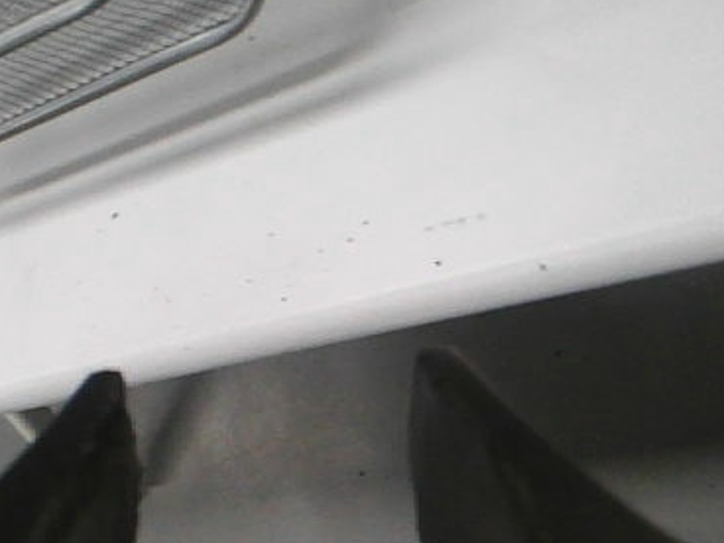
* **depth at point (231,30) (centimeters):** 29.4
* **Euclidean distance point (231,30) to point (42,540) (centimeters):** 23.8
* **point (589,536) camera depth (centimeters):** 7.9
